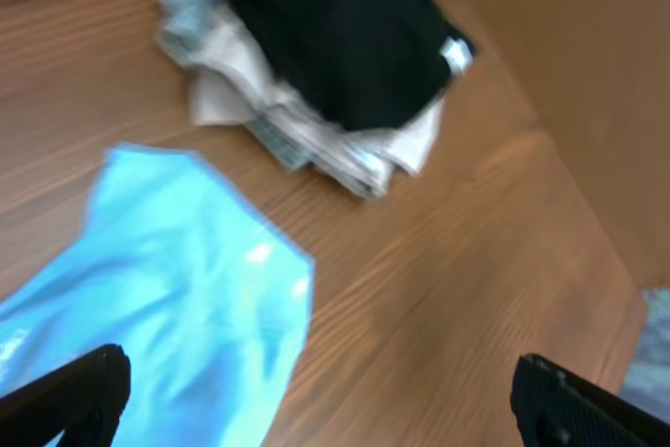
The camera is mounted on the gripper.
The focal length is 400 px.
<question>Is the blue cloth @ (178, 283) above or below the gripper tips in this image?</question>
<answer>Above</answer>
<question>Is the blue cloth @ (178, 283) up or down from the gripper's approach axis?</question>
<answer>Down</answer>
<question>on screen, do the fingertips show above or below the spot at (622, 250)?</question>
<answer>Below</answer>
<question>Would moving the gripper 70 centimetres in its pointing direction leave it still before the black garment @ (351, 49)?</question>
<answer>No</answer>
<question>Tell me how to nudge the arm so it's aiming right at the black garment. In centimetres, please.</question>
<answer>Right by 2.3 centimetres, then up by 5.6 centimetres</answer>
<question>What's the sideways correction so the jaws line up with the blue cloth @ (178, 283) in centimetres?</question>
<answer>Left by 12.6 centimetres</answer>
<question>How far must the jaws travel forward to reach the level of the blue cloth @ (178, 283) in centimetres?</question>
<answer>21.9 centimetres</answer>
